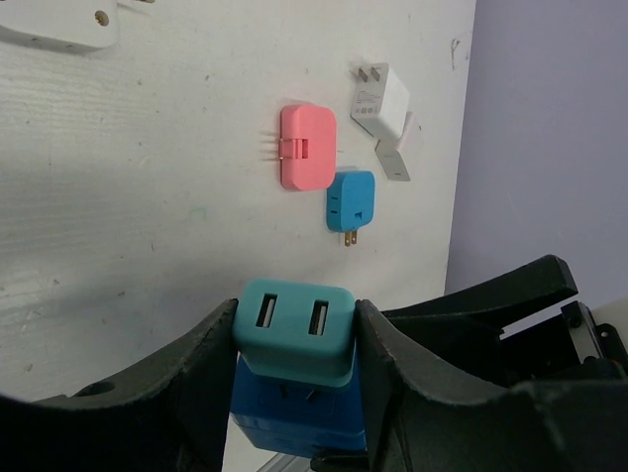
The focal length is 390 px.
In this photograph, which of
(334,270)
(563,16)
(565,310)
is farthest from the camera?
(563,16)

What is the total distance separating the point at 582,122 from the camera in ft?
2.043

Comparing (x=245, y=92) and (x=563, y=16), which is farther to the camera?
(x=563, y=16)

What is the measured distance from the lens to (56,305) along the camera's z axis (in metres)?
0.183

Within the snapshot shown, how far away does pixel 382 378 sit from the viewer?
8.6 centimetres

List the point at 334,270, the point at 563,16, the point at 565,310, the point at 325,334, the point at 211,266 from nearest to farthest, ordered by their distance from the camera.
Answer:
1. the point at 325,334
2. the point at 565,310
3. the point at 211,266
4. the point at 334,270
5. the point at 563,16

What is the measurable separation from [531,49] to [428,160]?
12.23 inches

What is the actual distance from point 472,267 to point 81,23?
0.728 meters

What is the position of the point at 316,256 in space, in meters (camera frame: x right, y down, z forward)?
(0.002, 0.019, 0.355)

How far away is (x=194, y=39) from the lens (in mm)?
223

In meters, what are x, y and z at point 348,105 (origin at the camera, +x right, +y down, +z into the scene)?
(0.032, -0.122, 0.363)

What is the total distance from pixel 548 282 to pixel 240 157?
0.196m

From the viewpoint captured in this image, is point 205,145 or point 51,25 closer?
point 51,25

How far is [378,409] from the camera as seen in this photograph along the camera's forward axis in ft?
0.300

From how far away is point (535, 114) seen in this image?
65.9cm

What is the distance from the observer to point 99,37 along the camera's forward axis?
0.174 meters

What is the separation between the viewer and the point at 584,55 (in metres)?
0.611

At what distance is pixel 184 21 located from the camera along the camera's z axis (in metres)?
0.216

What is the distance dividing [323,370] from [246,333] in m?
0.029

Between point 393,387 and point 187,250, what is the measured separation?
0.625 feet

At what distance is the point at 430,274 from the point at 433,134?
22.7 cm

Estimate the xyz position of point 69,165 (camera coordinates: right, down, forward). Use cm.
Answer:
(-11.3, -3.3, 17.9)

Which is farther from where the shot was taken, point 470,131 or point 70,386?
point 470,131
